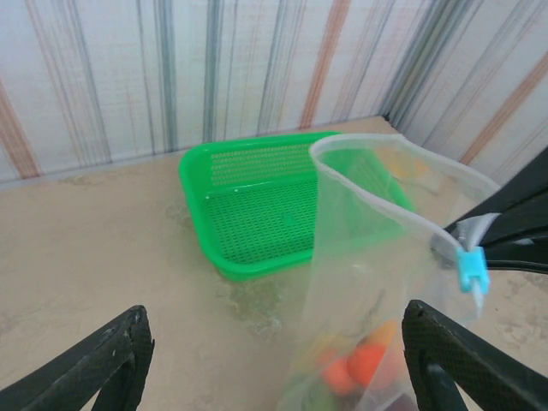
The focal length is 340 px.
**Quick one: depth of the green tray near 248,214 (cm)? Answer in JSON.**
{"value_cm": 62.7}

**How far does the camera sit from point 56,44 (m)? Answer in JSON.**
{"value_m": 0.490}

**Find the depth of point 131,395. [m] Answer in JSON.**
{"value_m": 0.083}

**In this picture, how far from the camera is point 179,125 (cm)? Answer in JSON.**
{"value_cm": 69.6}

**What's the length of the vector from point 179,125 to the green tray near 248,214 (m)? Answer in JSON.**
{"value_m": 0.247}

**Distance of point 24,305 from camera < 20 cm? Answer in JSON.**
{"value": false}

